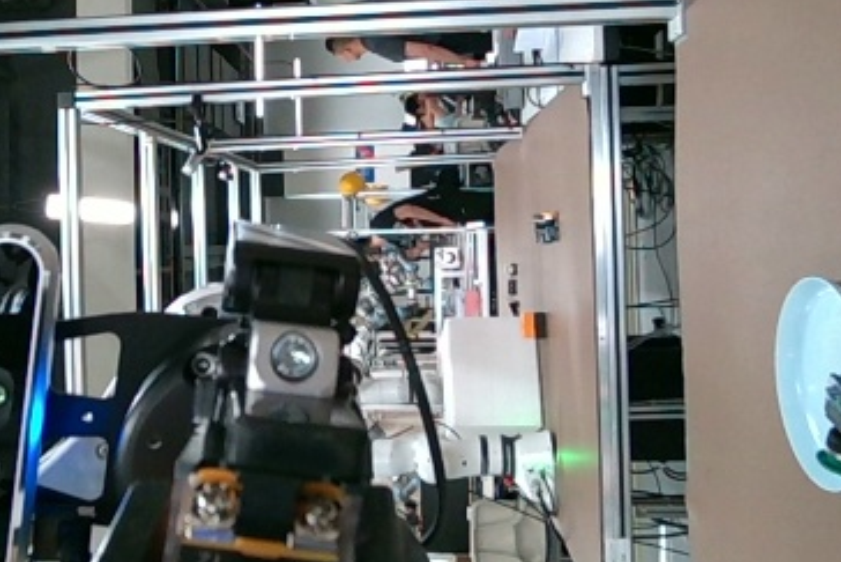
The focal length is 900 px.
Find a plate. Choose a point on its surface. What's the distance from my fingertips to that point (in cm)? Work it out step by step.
Where the fingertips would meet: pixel (265, 540), depth ~ 16.4 cm
Plate: pixel (830, 338), depth ~ 76.1 cm
Forward = object depth - fingertip depth = 76.1 - 16.4 = 59.7 cm
Right of the fingertips ~ 44.4 cm
Down from the fingertips ~ 4.7 cm
Total distance = sqrt(forward**2 + right**2 + down**2) = sqrt(59.7**2 + 44.4**2 + 4.7**2) = 74.5 cm
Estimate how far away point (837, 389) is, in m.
0.75
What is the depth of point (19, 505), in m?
0.25
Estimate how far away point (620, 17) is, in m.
1.23
